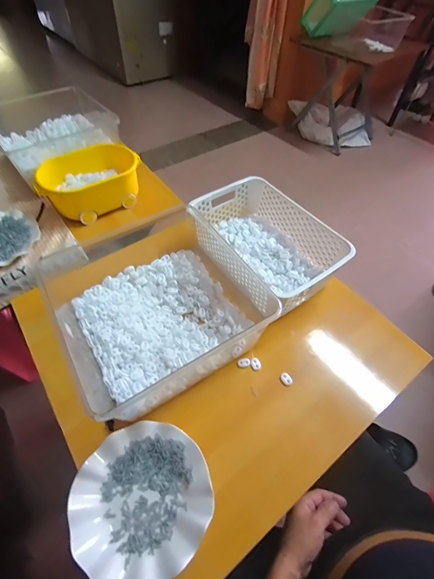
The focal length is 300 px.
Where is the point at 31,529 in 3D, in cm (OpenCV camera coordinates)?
(-49.1, 63.3, 80.4)

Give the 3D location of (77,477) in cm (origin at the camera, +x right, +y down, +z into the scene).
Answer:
(-19.4, 26.0, 42.2)

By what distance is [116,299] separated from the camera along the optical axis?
0.566 metres

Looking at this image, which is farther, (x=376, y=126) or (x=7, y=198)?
(x=376, y=126)

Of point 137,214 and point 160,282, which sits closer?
point 160,282

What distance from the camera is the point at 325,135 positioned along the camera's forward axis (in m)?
1.880

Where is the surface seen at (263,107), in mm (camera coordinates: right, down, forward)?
(332, -1308, 2108)

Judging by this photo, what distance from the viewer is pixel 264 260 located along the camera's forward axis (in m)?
0.647

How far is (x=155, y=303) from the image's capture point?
58.6cm

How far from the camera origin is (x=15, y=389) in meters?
0.998

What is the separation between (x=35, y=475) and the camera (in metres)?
0.907

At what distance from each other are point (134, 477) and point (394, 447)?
2.534ft

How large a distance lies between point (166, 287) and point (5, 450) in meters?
0.743

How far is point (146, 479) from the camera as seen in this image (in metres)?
0.434

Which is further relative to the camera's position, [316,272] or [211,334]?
[316,272]

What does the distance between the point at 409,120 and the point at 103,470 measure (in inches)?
106.26

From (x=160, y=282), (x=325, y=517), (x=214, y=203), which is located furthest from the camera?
(x=214, y=203)

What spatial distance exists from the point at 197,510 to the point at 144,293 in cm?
36.2

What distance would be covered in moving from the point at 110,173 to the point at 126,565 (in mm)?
808

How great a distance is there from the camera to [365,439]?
55.8cm

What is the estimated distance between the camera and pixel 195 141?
6.181 feet

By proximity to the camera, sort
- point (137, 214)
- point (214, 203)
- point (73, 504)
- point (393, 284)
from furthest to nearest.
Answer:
point (393, 284)
point (137, 214)
point (214, 203)
point (73, 504)

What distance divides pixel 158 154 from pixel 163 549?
1.924 m
